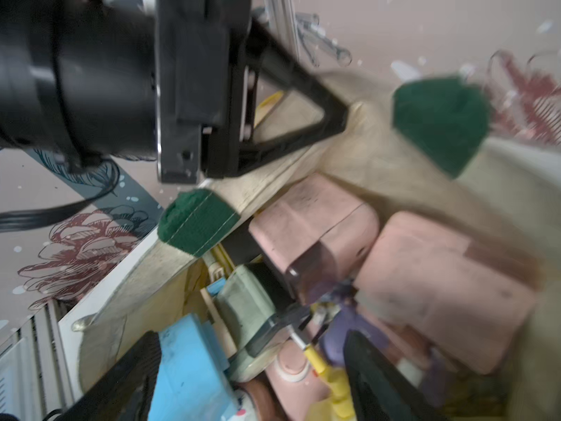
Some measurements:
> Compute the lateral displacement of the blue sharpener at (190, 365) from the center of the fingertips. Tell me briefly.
Measured left/right from the fingertips, the blue sharpener at (190, 365) sits 4.3 cm left.
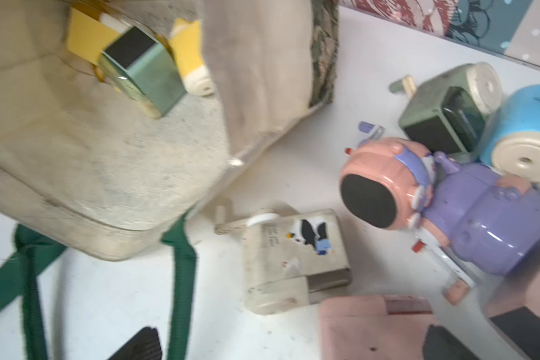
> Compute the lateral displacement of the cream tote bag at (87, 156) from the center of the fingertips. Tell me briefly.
Measured left/right from the fingertips, the cream tote bag at (87, 156) sits 23.4 cm left.
